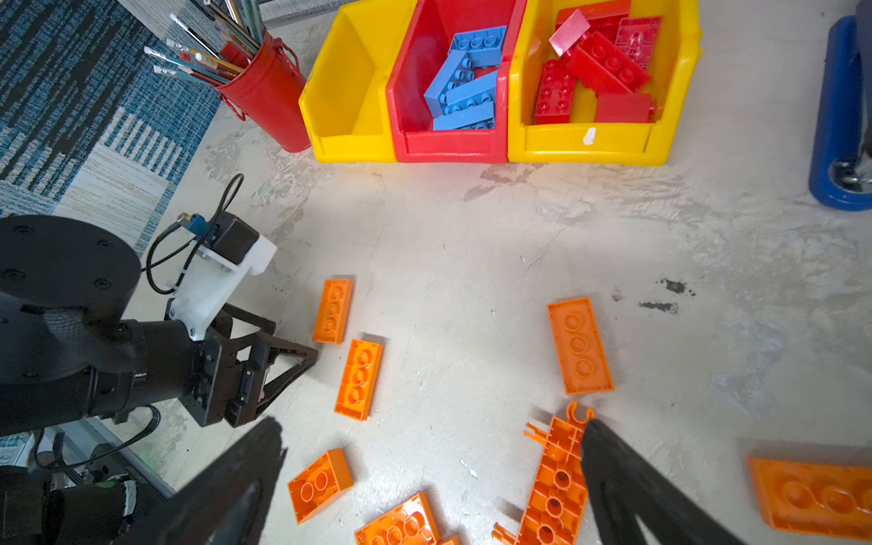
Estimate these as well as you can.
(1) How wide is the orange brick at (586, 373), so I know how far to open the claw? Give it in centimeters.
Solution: 3.2
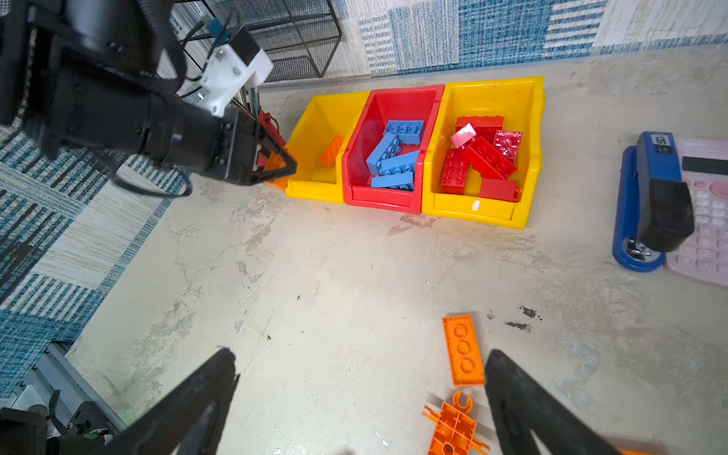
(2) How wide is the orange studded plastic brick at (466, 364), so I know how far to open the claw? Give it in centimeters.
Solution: 3.1
